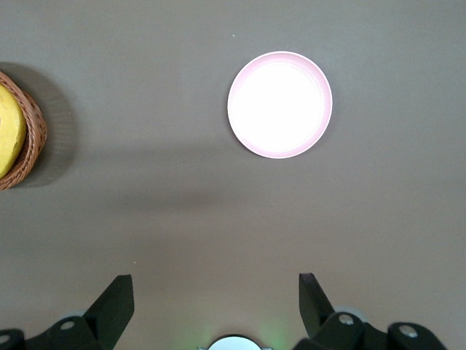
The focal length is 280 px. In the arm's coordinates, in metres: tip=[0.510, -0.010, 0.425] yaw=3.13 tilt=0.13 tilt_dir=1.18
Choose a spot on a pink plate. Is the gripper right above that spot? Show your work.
Pink plate: pixel (280, 94)
Spot straight below the gripper: (237, 157)
Gap right in the image: about 0.085 m
Gap up in the image: about 0.123 m
Image right, in the arm's axes = (cos(yaw), sin(yaw)) = (cos(3.13), sin(3.13)) = (-1.000, 0.012)
Image up, in the arm's axes = (-sin(yaw), cos(yaw)) = (-0.012, -1.000)
Move = gap right * image right + gap up * image up = 0.085 * (-1.000, 0.012) + 0.123 * (-0.012, -1.000) = (-0.086, -0.122) m
Target = tip + move = (0.510, -0.010) + (-0.086, -0.122) = (0.424, -0.132) m
Length of the move = sqrt((-0.086)^2 + (-0.122)^2) = 0.149 m
Lined up (within 0.02 m)? 0.149 >= 0.02, so no
